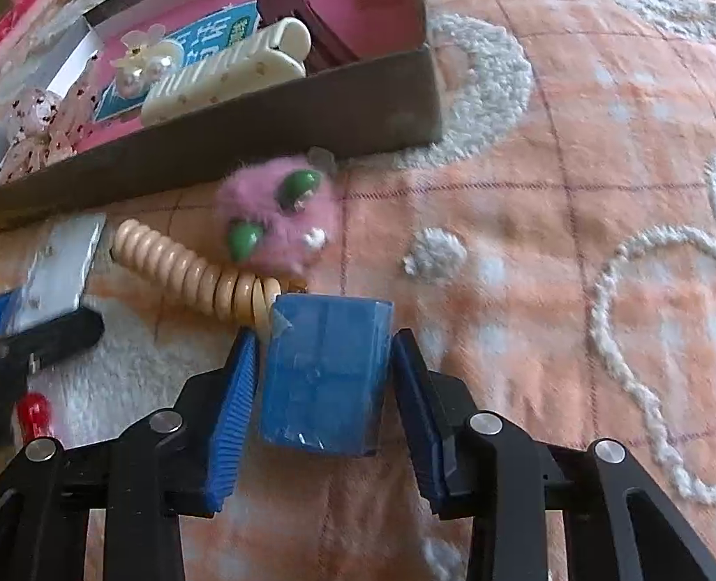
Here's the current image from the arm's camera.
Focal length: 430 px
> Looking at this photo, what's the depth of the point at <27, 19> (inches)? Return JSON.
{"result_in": 22.6}
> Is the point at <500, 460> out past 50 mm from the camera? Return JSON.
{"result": true}
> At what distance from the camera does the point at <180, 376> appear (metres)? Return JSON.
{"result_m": 0.142}
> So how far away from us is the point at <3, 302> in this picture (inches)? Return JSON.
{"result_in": 5.9}
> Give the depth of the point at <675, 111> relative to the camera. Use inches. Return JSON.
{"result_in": 4.8}
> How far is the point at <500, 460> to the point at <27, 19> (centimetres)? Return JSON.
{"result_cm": 107.3}
